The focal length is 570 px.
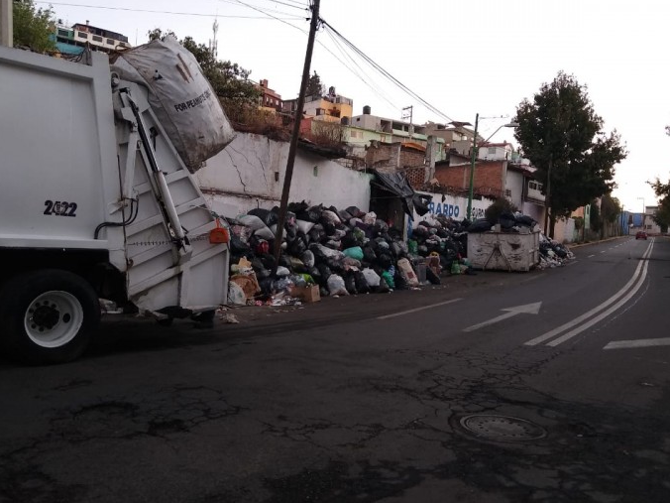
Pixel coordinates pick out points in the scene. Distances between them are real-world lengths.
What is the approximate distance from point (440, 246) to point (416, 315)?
11192mm

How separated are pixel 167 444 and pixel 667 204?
58242 millimetres

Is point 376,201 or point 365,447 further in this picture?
point 376,201

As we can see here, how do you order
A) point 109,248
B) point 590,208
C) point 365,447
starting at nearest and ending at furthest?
point 365,447 → point 109,248 → point 590,208

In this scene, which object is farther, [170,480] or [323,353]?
[323,353]

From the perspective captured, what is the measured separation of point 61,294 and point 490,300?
987 cm

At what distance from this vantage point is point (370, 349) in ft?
24.2

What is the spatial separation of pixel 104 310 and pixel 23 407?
4.74m

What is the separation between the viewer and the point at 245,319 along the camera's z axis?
32.3ft

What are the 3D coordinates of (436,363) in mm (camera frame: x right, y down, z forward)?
(1203, 1325, 6776)

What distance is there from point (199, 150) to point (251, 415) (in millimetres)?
3694

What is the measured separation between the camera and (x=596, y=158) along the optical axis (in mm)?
39722

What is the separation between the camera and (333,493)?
3.35 meters

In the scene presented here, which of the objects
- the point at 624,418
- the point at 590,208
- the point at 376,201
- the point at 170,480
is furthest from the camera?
the point at 590,208

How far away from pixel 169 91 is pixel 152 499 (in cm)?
480

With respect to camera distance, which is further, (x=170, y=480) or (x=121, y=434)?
(x=121, y=434)

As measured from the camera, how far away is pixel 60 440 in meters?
3.93

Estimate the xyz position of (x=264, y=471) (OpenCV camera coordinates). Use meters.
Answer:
(-0.44, 1.37, 3.59)

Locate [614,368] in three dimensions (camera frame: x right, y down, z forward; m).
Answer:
(3.40, 1.42, 6.93)

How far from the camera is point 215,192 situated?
15832 millimetres

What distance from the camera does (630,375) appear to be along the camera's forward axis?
662 centimetres

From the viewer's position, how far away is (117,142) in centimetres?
621

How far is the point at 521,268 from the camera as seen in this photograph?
21657 millimetres
